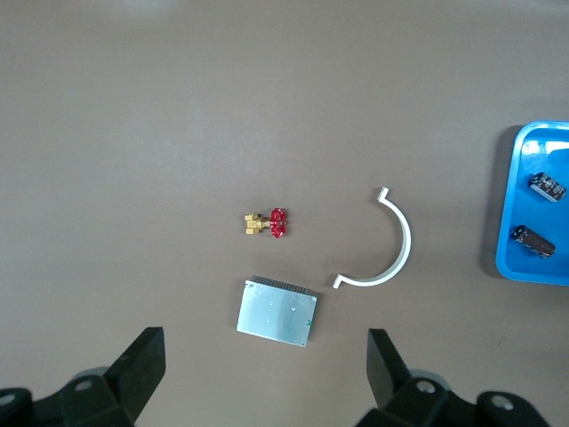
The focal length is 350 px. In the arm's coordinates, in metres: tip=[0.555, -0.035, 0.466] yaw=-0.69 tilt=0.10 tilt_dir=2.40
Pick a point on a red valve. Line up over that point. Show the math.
Red valve: pixel (277, 215)
Where the gripper would land: (307, 229)
Offset right in the picture ≈ -0.048 m
Offset up in the picture ≈ 0.029 m
Picture right, in the arm's axes = (cos(yaw), sin(yaw)) = (cos(-0.69), sin(-0.69)) = (0.771, -0.637)
Picture up, in the arm's axes = (-sin(yaw), cos(yaw)) = (0.637, 0.771)
Move = offset right * picture right + offset up * picture up = -0.048 * (0.771, -0.637) + 0.029 * (0.637, 0.771) = (-0.019, 0.053) m
Target = tip + move = (0.555, -0.035) + (-0.019, 0.053) = (0.536, 0.018) m
Distance to move = sqrt((-0.019)^2 + 0.053^2) = 0.056 m
Lined up before the move (within 0.02 m)? 0.056 >= 0.02, so no
